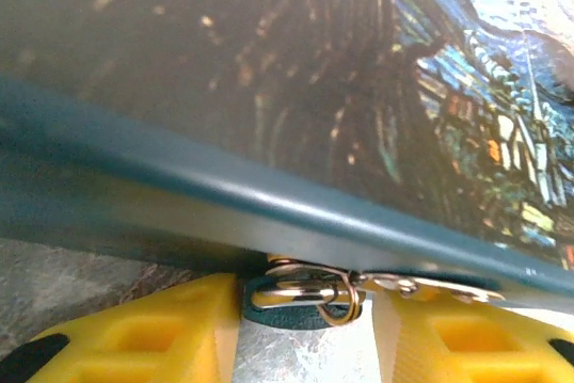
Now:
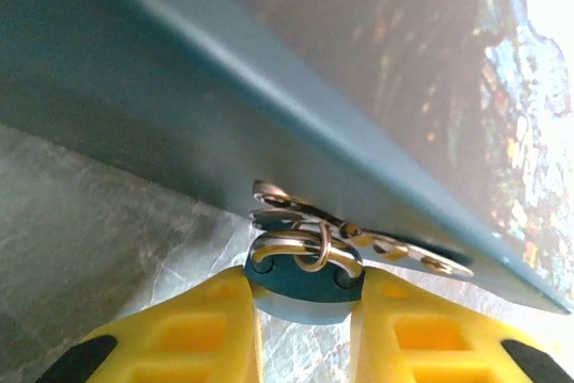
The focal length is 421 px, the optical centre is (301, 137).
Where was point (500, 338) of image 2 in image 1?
on the gripper
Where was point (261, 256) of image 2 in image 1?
moved
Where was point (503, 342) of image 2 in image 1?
on the gripper
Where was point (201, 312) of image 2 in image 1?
on the gripper
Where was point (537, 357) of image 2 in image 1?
on the gripper
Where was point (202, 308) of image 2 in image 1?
on the gripper
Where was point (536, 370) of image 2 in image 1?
on the gripper
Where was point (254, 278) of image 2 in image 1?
on the gripper
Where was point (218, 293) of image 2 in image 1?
on the gripper
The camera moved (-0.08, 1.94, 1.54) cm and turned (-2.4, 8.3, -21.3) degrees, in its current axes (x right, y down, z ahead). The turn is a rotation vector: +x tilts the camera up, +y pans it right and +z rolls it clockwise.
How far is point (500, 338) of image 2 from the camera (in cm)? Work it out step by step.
Same point in image 1: it moves with the camera, so can't triangulate
Depth by eye ≈ 6.3 cm
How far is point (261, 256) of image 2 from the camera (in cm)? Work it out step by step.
Same point in image 1: it moved, so can't triangulate
Depth by eye ≈ 8.6 cm
